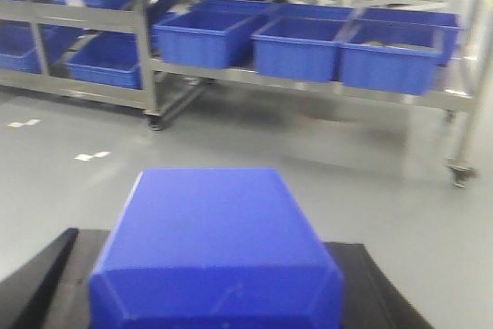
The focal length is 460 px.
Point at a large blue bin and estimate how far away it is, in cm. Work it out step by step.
Position in the image: (217, 286)
Opposite edges: (90, 290), (342, 290)
Span in pixels = 342 - 90 = 252 px
Real span ≈ 4.4 cm
Depth = focal length × real span / span in pixels = 460 × 4.4 / 252 = 8.0 cm
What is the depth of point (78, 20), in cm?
225.2
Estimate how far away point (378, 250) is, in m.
1.519
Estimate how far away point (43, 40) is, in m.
2.448
